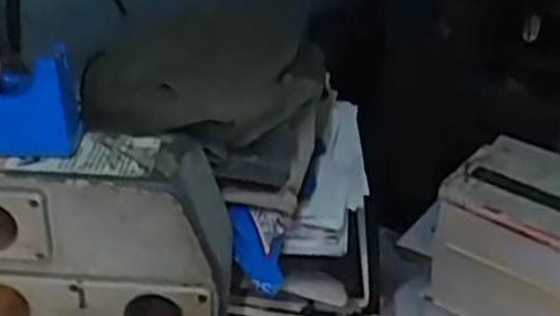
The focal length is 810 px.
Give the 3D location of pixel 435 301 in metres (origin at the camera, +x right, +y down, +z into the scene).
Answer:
(0.266, 0.245, 1.394)

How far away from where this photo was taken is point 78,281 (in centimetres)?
69.6

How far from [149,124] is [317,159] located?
0.241 m

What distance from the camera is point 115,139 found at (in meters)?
0.720

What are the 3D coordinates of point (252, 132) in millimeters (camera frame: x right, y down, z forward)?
(-26, -24, 761)

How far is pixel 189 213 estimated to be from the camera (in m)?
0.680

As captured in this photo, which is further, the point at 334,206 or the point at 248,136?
the point at 334,206

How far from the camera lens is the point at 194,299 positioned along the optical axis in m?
0.703

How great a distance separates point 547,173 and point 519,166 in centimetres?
4.4

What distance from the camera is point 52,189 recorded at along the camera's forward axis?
65.8cm

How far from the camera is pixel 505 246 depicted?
122.1 centimetres

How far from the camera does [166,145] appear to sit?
0.717 metres

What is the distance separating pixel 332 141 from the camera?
3.257 feet

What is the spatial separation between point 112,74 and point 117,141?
22.2 cm

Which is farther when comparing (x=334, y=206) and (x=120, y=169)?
(x=334, y=206)

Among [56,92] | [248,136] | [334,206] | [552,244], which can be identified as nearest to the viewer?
[56,92]

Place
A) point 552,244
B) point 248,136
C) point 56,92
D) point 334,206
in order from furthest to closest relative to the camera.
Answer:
point 552,244
point 334,206
point 248,136
point 56,92

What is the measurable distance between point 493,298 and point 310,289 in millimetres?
559

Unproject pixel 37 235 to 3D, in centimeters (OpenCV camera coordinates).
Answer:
(-20.4, 6.5, 67.5)

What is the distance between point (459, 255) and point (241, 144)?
0.636 metres

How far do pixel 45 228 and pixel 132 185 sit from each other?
86mm

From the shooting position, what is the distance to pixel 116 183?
66.0cm

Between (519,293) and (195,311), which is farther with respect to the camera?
(519,293)
